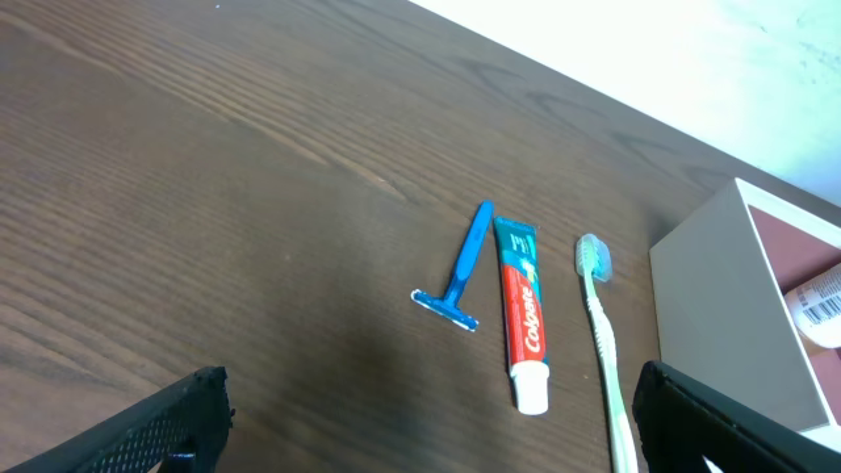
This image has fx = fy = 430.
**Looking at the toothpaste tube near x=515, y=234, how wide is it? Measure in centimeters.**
2.1cm.

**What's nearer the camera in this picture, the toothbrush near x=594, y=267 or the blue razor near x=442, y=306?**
The blue razor.

